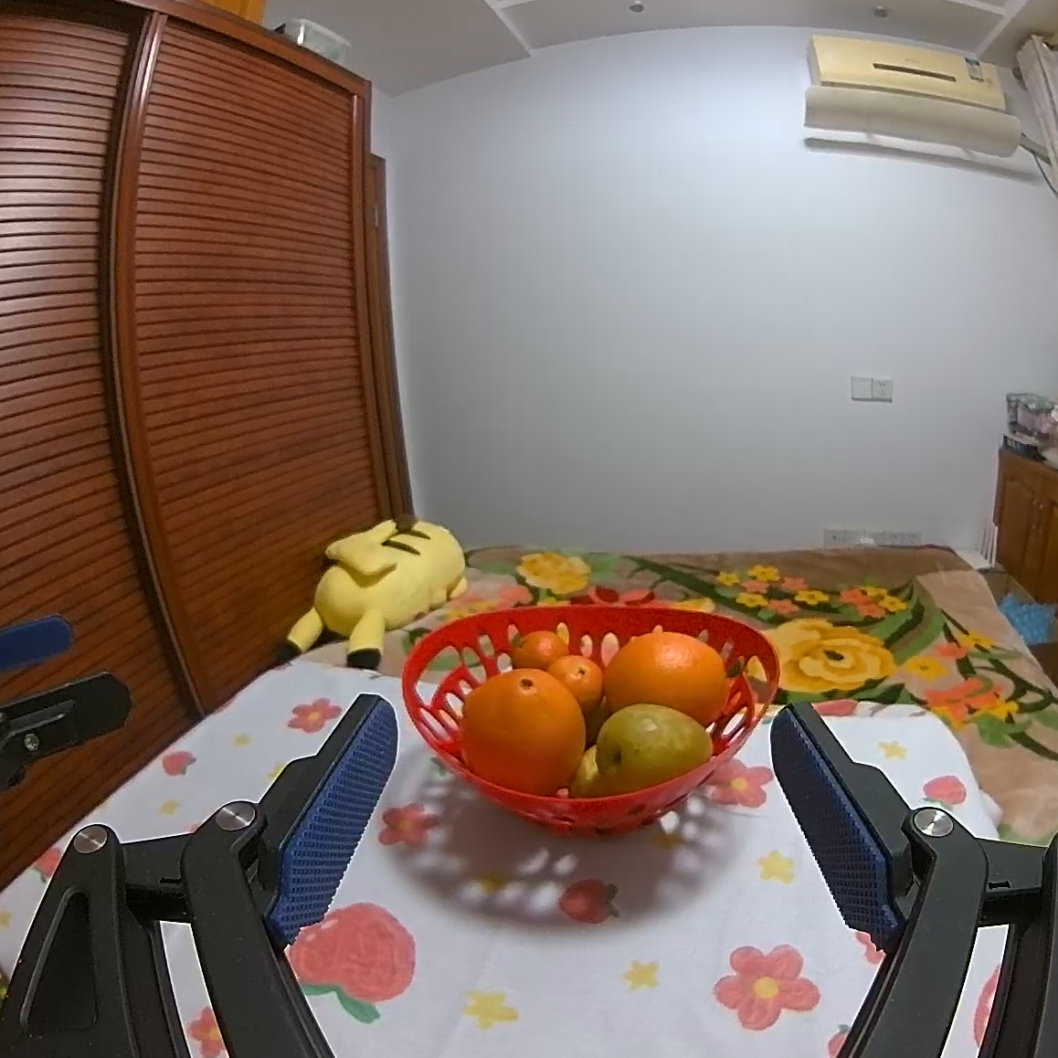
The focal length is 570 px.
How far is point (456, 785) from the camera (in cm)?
38.8
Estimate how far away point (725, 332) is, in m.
1.932
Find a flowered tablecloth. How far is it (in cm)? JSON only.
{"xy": [506, 978], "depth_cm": 23.3}
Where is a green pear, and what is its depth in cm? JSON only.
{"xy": [652, 735], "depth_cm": 27.9}
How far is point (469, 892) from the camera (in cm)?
29.2
